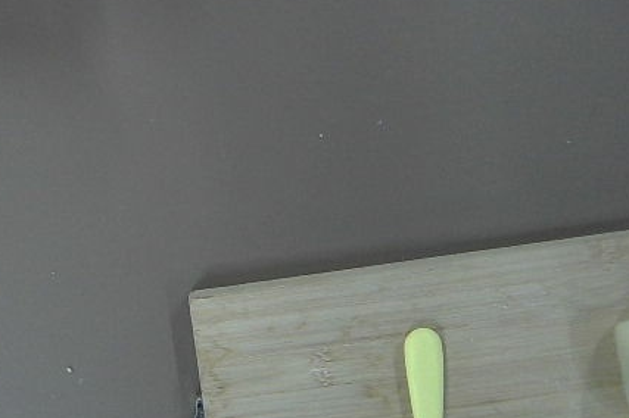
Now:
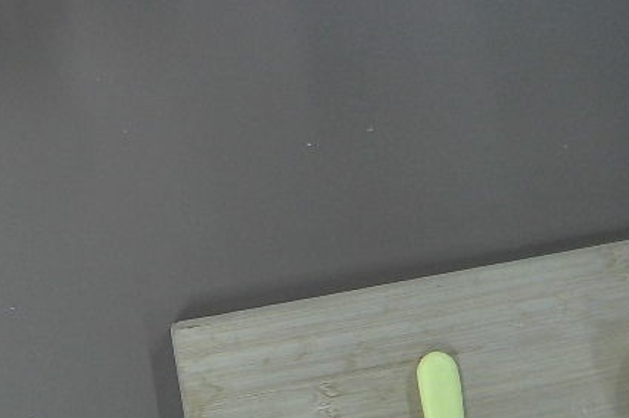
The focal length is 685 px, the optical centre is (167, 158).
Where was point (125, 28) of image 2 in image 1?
[154, 25]
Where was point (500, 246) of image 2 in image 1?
[494, 233]
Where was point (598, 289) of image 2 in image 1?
[582, 277]
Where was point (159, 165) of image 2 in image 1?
[182, 152]
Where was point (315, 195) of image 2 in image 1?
[324, 182]
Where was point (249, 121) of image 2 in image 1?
[266, 113]
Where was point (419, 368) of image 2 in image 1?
[406, 341]
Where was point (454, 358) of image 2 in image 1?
[439, 333]
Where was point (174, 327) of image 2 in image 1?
[191, 296]
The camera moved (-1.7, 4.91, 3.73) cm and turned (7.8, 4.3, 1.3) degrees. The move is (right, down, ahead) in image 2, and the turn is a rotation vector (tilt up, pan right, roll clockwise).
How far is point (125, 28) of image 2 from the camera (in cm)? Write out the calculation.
Match in image 1: (154, 25)
Lens distortion: small
With the camera's turn undone = (154, 25) rotated by (-7.8, -4.3, -1.3) degrees = (101, 120)
Shift in y = 120 − 28 = 92 px
Pixels from centre = 120 − 158 = -38 px
Depth = (focal length × move down − pixels from centre × move ahead) / shift = (685 × 4.91 − (-38) × 3.73) / 92 = (3363.35 − (-141.74)) / 92 = 3505.09 / 92 = 38.1 cm
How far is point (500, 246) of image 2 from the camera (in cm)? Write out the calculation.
Match in image 1: (494, 233)
Lens distortion: small
With the camera's turn undone = (494, 233) rotated by (-7.8, -4.3, -1.3) degrees = (442, 318)
Shift in y = 318 − 246 = 72 px
Pixels from centre = 318 − 158 = 160 px
Depth = (focal length × move down − pixels from centre × move ahead) / shift = (685 × 4.91 − 160 × 3.73) / 72 = (3363.35 − 596.8) / 72 = 2766.55 / 72 = 38.4 cm
